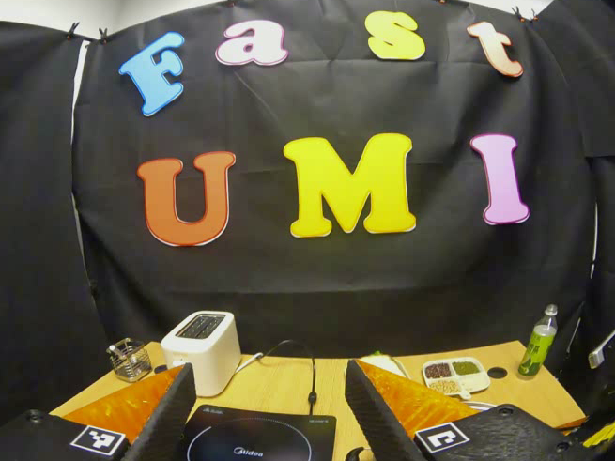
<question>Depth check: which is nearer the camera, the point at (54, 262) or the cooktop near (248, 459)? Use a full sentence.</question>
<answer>Depth-wise, of the point at (54, 262) and the cooktop near (248, 459), the nearer is the cooktop near (248, 459).</answer>
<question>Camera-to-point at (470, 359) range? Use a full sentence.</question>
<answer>In camera coordinates, the point at (470, 359) has a depth of 60.7 centimetres.</answer>
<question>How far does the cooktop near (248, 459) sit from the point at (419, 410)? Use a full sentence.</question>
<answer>The distance separating the point at (419, 410) and the cooktop near (248, 459) is roughly 41.1 centimetres.</answer>
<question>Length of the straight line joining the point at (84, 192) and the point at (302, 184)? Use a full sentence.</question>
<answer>Measured point to point, the point at (84, 192) and the point at (302, 184) are 74.0 centimetres apart.</answer>
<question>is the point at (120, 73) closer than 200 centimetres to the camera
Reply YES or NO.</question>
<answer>YES</answer>
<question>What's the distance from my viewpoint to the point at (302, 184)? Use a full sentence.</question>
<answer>The distance between the lens and the point at (302, 184) is 79.7 centimetres.</answer>
